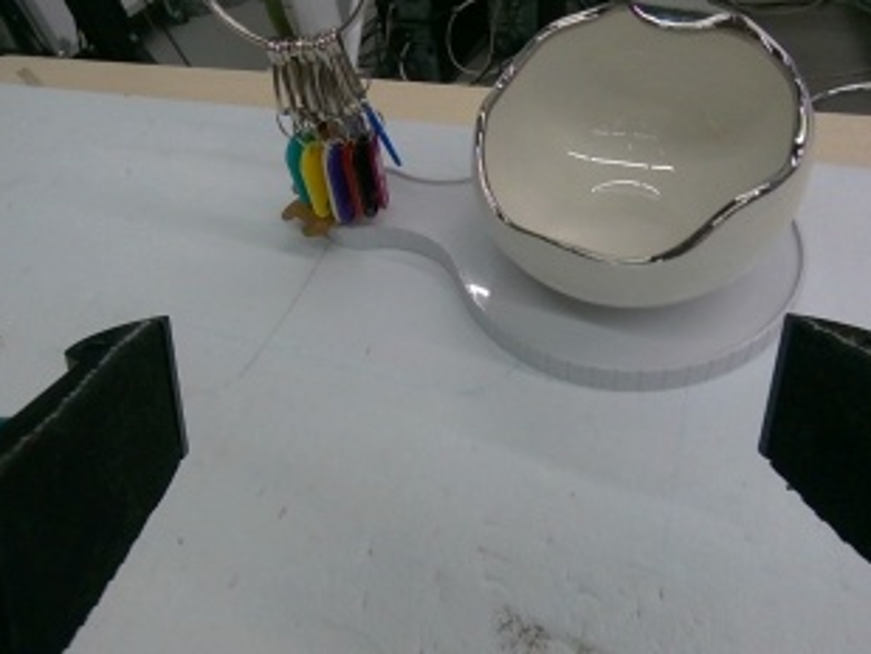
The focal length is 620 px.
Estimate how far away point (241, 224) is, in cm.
38.8
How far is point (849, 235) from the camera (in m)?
0.304
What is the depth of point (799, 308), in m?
0.281
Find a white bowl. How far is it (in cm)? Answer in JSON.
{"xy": [644, 159], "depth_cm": 29.6}
